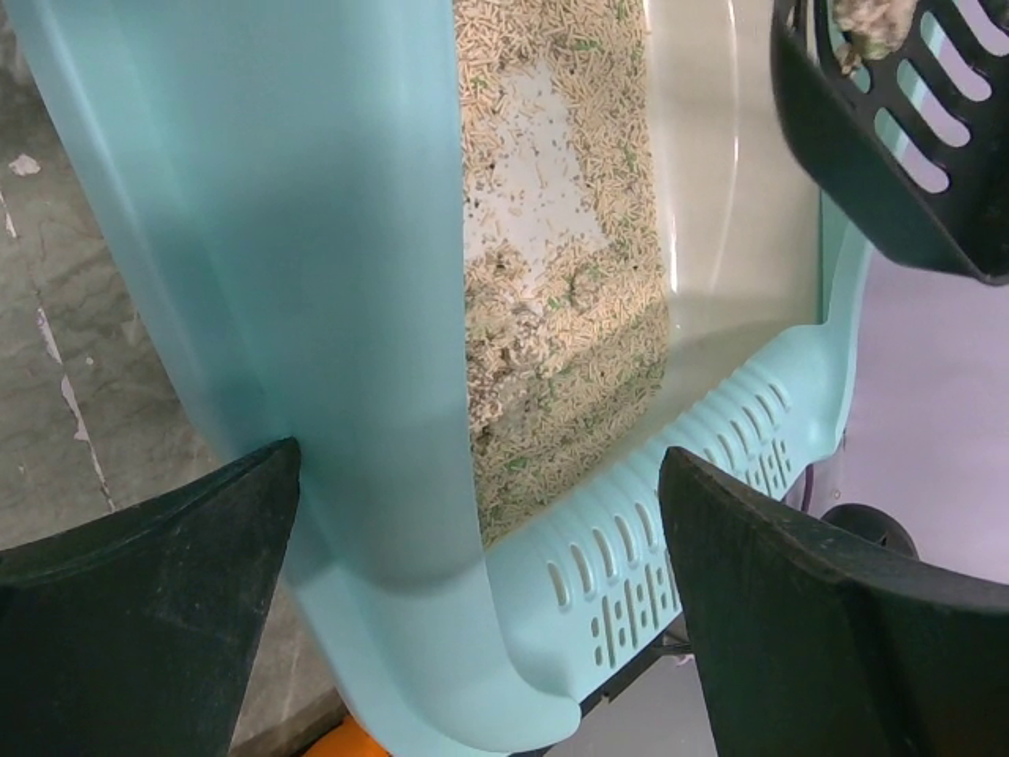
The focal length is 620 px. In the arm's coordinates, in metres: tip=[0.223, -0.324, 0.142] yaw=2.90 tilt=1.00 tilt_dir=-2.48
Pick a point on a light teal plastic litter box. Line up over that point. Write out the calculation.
Light teal plastic litter box: at (237, 295)
Spot straight below the gripper: (262, 388)
Gap right in the picture ~ -0.048 m
Gap up in the picture ~ 0.039 m
Picture right, in the arm's axes = (cos(yaw), sin(yaw)) = (cos(2.90), sin(2.90)) = (-0.971, 0.239)
Picture up, in the arm's axes = (-sin(yaw), cos(yaw)) = (-0.239, -0.971)
Move = gap right * picture right + gap up * picture up = -0.048 * (-0.971, 0.239) + 0.039 * (-0.239, -0.971) = (0.037, -0.049) m
Goal = tip + move = (0.223, -0.324) + (0.037, -0.049) = (0.260, -0.373) m
Distance to move = sqrt(0.037**2 + (-0.049)**2) = 0.061 m
Already lined up (within 0.02 m)? 0.061 >= 0.02, so no
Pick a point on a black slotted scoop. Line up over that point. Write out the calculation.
Black slotted scoop: at (948, 229)
Spot straight below the gripper: (262, 388)
Gap right in the picture ~ 0.103 m
Gap up in the picture ~ 0.056 m
Picture right, in the arm's axes = (cos(yaw), sin(yaw)) = (cos(2.90), sin(2.90)) = (-0.971, 0.239)
Picture up, in the arm's axes = (-sin(yaw), cos(yaw)) = (-0.239, -0.971)
Move = gap right * picture right + gap up * picture up = 0.103 * (-0.971, 0.239) + 0.056 * (-0.239, -0.971) = (-0.113, -0.030) m
Goal = tip + move = (0.223, -0.324) + (-0.113, -0.030) = (0.110, -0.354) m
Distance to move = sqrt((-0.113)**2 + (-0.030)**2) = 0.117 m
Already lined up (within 0.02 m)? 0.117 >= 0.02, so no
